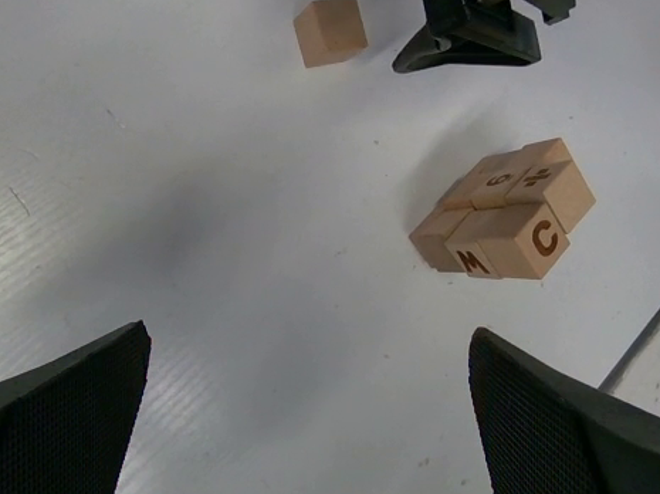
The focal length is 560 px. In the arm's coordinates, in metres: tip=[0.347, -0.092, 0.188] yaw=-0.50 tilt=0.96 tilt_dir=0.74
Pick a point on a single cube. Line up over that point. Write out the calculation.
Single cube: pixel (331, 31)
Going straight down, the gripper lands at: (186, 299)
Offset right in the picture ≈ 0.075 m
Offset up in the picture ≈ 0.155 m
Picture right, in the arm's axes = (cos(yaw), sin(yaw)) = (cos(-0.50), sin(-0.50)) = (0.878, -0.479)
Picture up, in the arm's axes = (-sin(yaw), cos(yaw)) = (0.479, 0.878)
Move = offset right * picture right + offset up * picture up = 0.075 * (0.878, -0.479) + 0.155 * (0.479, 0.878) = (0.140, 0.100) m
Goal = tip + move = (0.347, -0.092) + (0.140, 0.100) = (0.487, 0.008) m
Distance to move = sqrt(0.140^2 + 0.100^2) = 0.172 m
Lined up already (within 0.02 m)? 0.172 >= 0.02, so no
